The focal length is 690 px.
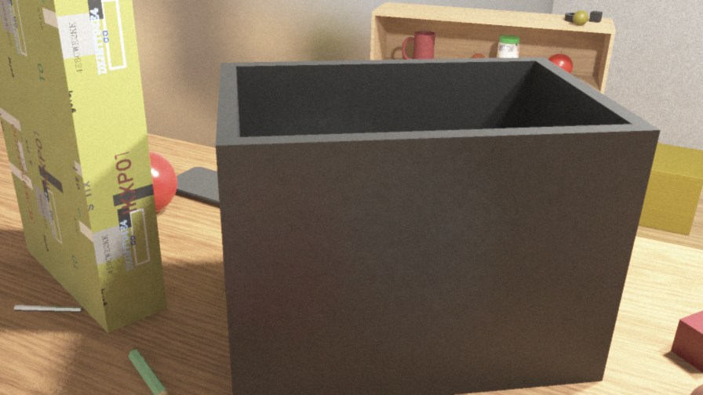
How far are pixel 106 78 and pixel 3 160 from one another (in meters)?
0.519

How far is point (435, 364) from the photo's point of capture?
1.742 ft

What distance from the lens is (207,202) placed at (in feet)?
2.760

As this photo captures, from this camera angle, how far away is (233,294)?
475 mm

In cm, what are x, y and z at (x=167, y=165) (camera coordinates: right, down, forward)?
(-21.4, -3.7, 79.7)

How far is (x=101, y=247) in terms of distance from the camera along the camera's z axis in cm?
57.4

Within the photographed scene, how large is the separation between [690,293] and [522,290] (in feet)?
0.906

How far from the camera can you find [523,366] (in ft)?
1.790

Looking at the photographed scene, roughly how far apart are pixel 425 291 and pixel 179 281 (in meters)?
0.294

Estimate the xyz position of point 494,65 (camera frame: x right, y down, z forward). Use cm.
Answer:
(13.2, -12.1, 63.0)

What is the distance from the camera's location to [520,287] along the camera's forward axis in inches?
20.11

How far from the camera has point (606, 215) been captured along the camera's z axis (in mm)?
495

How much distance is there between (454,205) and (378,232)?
0.182ft

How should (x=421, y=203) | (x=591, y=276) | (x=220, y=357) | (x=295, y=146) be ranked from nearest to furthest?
(x=295, y=146) → (x=421, y=203) → (x=591, y=276) → (x=220, y=357)

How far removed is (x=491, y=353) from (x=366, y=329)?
0.345 feet

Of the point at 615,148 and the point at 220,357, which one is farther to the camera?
the point at 220,357

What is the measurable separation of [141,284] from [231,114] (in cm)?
21.8

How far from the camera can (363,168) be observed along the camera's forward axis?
17.66 inches

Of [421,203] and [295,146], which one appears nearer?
[295,146]

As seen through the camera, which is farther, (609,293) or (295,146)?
(609,293)

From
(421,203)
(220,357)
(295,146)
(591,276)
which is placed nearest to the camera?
(295,146)

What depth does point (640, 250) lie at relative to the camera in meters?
0.764

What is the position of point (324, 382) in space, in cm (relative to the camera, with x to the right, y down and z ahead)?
(-2.1, 14.0, 52.2)
